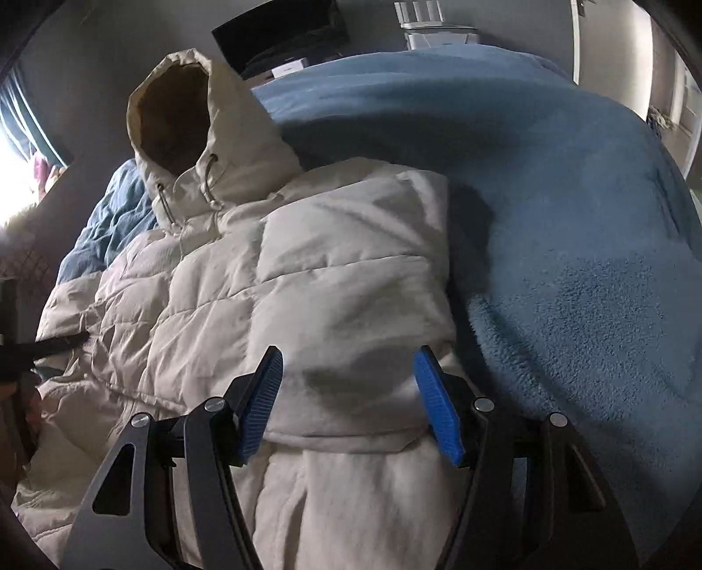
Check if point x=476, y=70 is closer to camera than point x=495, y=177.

No

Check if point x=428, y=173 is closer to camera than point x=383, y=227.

No

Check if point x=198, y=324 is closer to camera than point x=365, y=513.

No

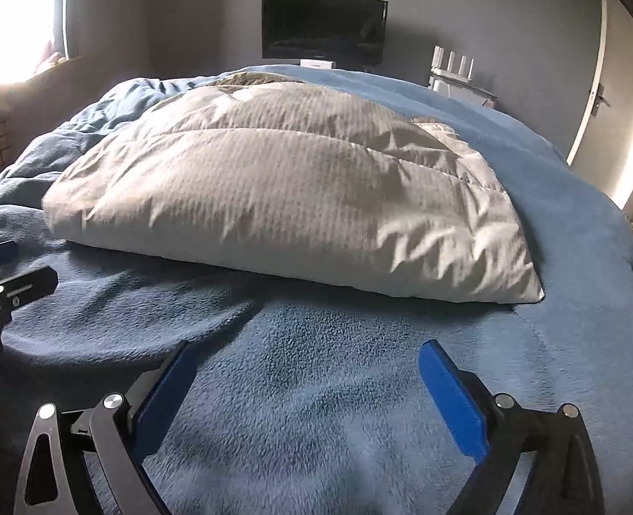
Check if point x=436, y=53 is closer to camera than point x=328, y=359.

No

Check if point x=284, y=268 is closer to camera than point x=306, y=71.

Yes

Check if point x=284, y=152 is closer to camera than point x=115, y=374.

No

